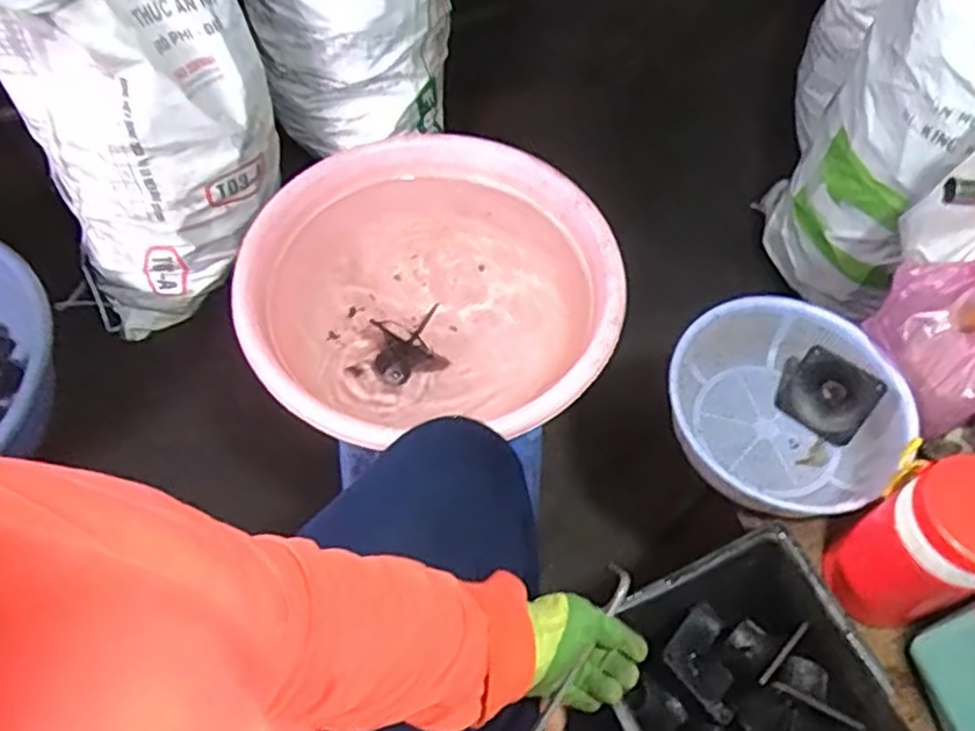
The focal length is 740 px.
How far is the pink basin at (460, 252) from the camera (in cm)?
87.5
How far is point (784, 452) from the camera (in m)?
0.795
